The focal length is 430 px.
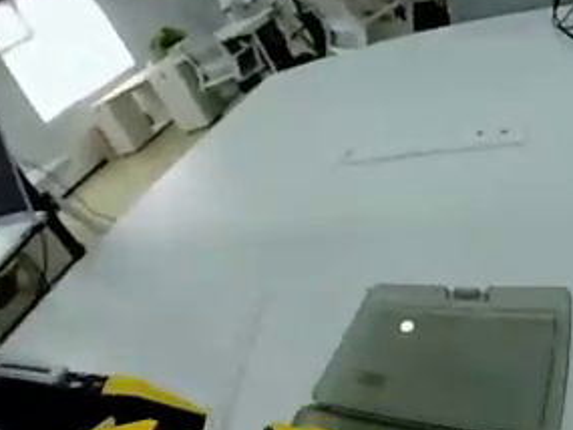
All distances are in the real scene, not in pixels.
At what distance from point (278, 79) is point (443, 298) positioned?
100.9 centimetres

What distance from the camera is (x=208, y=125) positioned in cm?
395.7

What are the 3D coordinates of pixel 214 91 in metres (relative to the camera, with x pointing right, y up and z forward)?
(-0.651, 1.164, 3.826)

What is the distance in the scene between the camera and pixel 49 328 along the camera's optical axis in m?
0.58

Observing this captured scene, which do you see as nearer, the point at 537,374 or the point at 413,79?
the point at 537,374

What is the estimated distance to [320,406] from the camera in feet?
0.83

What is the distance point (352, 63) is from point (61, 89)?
4.71 meters

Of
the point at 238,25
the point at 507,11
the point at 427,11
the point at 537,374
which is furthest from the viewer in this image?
the point at 238,25

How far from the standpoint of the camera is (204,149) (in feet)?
3.11

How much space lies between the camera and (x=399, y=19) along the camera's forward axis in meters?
1.98

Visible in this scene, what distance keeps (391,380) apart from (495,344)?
75mm

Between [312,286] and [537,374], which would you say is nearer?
[537,374]

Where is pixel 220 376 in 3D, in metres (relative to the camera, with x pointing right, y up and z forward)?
(-0.057, -0.148, 0.364)

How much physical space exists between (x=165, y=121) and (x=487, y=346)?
16.403 ft

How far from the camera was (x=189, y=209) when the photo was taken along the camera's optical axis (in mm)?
704

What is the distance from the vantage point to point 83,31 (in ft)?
15.59

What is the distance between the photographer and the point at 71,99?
4.62 meters

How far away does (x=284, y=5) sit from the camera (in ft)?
12.77

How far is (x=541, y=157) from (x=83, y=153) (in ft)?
16.95

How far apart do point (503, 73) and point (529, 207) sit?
0.36m

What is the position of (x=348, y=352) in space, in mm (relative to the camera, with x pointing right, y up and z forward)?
(47, -97, 292)

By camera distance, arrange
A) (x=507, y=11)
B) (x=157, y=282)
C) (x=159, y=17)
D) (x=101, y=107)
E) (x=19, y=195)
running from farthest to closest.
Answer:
(x=159, y=17), (x=101, y=107), (x=507, y=11), (x=19, y=195), (x=157, y=282)

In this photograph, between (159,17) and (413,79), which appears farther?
(159,17)
